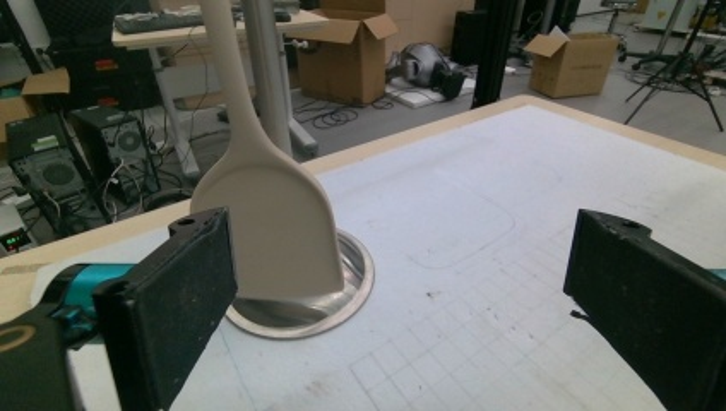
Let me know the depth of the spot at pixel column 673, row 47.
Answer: 3.31 metres
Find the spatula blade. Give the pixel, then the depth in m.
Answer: column 273, row 223, 0.25 metres
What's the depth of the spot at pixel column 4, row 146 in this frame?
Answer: 1.80 metres
